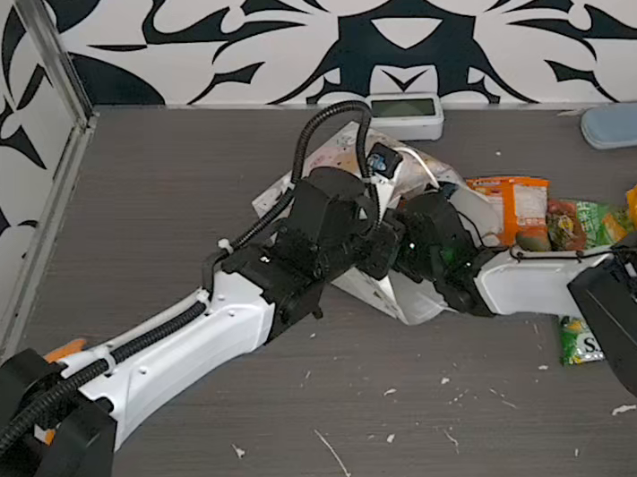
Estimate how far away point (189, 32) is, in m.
1.16
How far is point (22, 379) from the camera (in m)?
0.46
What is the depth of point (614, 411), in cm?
88.2
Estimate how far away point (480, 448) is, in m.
0.86
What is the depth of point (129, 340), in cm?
50.3
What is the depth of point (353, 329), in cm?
96.3
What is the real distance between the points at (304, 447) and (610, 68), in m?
0.83
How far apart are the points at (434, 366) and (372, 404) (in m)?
0.10
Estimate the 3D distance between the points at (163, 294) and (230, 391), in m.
0.39
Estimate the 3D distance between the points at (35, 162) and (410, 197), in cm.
68.0
